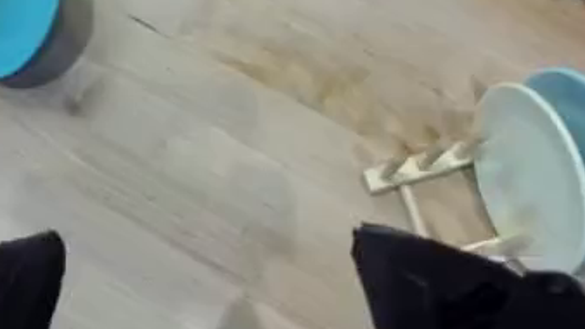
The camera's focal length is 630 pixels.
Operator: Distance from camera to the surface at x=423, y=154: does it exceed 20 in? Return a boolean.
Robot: False
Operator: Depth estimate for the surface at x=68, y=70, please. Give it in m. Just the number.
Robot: 0.475
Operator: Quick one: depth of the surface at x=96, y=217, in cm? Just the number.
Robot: 44.7
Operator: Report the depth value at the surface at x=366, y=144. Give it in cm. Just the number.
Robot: 45.8
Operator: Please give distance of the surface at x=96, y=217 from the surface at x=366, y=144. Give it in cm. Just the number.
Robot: 20.1
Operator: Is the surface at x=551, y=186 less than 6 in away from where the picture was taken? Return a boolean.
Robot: False
